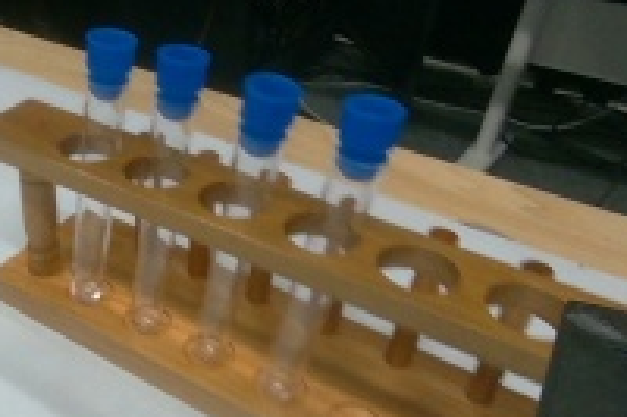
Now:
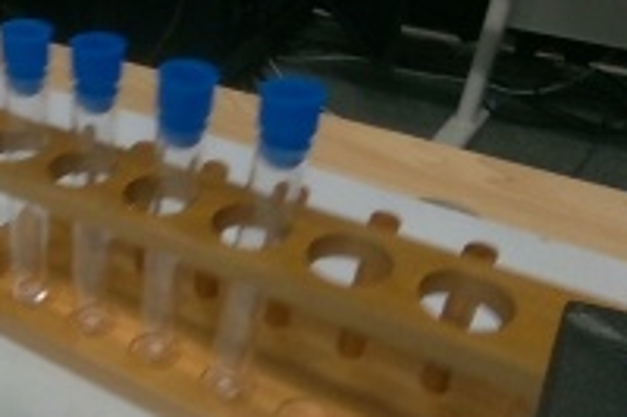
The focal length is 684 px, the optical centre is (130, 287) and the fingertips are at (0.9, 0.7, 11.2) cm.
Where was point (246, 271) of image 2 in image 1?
[320, 274]
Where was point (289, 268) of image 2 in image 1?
[361, 272]
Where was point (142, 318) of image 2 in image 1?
[198, 320]
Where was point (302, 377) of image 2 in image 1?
[352, 384]
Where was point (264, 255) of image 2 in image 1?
[334, 261]
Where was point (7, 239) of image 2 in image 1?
[68, 239]
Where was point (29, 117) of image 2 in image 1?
[105, 122]
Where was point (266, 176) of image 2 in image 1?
[339, 186]
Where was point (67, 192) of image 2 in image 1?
[142, 193]
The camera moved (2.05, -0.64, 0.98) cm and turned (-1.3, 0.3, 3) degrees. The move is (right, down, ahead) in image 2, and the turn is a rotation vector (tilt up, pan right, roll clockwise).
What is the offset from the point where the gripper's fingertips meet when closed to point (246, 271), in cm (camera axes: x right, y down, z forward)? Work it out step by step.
Same point in image 1: (320, 274)
Lens distortion: small
With the camera's turn undone = (320, 274) rotated by (1.3, -0.3, -3) degrees = (315, 249)
Shift in x = 315 − 246 = 69 px
Pixels from centre = 315 − 130 = 185 px
Depth = (focal length × move right − pixels from centre × move ahead) / shift = (684 × 2.05 − 185 × 0.98) / 69 = (1402.2 − 181.3) / 69 = 1220.9 / 69 = 17.7 cm
Right of the camera = (x − centre x) × depth / focal length = (246 − 130) × 17.7 / 684 = 3.0 cm
Down from the camera = (y − centre y) × depth / focal length = (271 − 287) × 17.7 / 684 = -0.4 cm
Offset = (right, down, depth) − fingertips = (3.0, -0.4, 17.7) − (0.9, 0.7, 11.2) = (2.1, -1.1, 6.5) cm
Between the fingers? no
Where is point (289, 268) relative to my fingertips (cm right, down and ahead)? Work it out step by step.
Same point in image 1: (361, 272)
Lens distortion: small
With the camera's turn undone = (361, 272) rotated by (1.3, -0.3, -3) degrees = (356, 245)
Shift in x = 356 − 289 = 67 px
Pixels from centre = 356 − 130 = 226 px
Depth = (focal length × move right − pixels from centre × move ahead) / shift = (684 × 2.05 − 226 × 0.98) / 67 = (1402.2 − 221.48) / 67 = 1180.72 / 67 = 17.6 cm
Right of the camera = (x − centre x) × depth / focal length = (289 − 130) × 17.6 / 684 = 4.1 cm
Down from the camera = (y − centre y) × depth / focal length = (268 − 287) × 17.6 / 684 = -0.5 cm
Offset = (right, down, depth) − fingertips = (4.1, -0.5, 17.6) − (0.9, 0.7, 11.2) = (3.2, -1.2, 6.4) cm
Between the fingers? no
